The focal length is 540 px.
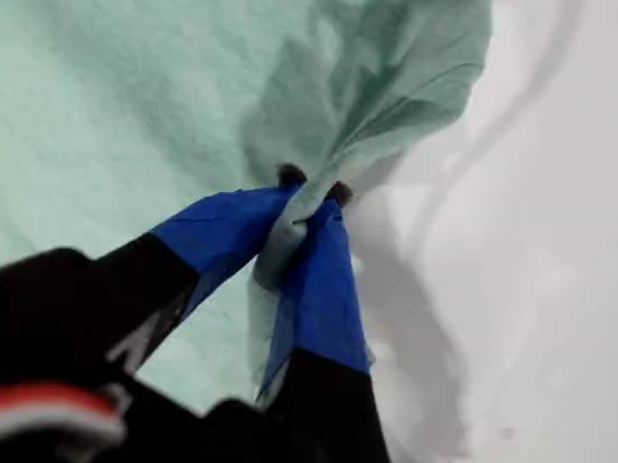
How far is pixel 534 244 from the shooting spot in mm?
238

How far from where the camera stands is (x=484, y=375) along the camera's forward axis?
0.881 feet

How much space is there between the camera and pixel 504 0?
20.8 centimetres

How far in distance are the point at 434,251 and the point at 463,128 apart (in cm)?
6.0

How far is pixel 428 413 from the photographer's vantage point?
282 millimetres

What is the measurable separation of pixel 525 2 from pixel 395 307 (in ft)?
0.471

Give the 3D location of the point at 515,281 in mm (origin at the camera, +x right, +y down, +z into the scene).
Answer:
(93, 23, 248)

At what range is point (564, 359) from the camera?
0.252 metres

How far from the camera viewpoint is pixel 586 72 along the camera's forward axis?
0.692 ft

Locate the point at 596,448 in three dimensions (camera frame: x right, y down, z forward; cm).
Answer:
(13.6, 10.2, 26.1)

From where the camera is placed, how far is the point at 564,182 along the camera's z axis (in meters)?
0.227

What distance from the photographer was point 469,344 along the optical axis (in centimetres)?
26.6

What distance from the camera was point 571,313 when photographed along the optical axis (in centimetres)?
24.4

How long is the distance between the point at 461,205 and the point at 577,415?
11.5 cm

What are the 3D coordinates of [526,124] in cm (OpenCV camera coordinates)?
(8.8, -4.3, 22.3)

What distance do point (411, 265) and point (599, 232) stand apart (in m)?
0.080

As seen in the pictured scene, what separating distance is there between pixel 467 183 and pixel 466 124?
0.087 ft

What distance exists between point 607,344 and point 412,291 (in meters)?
0.087
